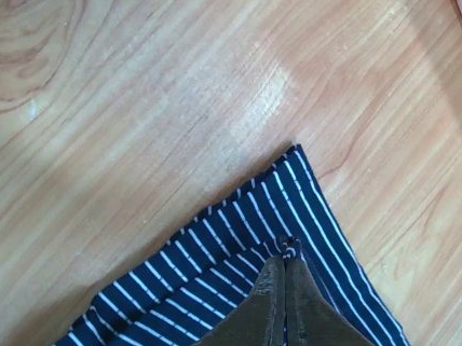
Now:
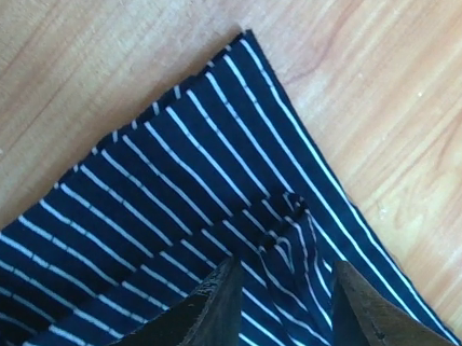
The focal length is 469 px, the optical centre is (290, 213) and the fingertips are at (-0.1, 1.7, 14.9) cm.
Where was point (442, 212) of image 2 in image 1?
[428, 267]
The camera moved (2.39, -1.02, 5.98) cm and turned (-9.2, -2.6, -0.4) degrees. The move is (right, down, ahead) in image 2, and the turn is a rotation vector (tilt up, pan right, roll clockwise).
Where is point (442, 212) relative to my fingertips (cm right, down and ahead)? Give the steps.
In image 1: (428, 267)
Lens distortion: small
Without the rotation = (428, 267) rotated by (9.2, 2.6, 0.4) degrees = (451, 193)
Disparity in y = 193 - 212 = -19 px
Pixels from centre = 193 - 213 = -20 px
Depth = (focal length * move down - pixels from centre * move ahead) / disparity = (469 * (-1.02) - (-20) * 5.98) / (-19) = (-478.38 - (-119.6)) / (-19) = -358.78 / (-19) = 18.9 cm
Right of the camera = (x - centre x) * depth / focal length = (442 - 290) * 18.9 / 469 = 6.1 cm
Down from the camera = (y - centre y) * depth / focal length = (212 - 213) * 18.9 / 469 = 0.0 cm
Offset = (right, down, depth) - fingertips = (6.1, 0.0, 18.9) - (-0.1, 1.7, 14.9) = (6.2, -1.7, 4.0) cm
Would the fingertips close on that exact spot? no
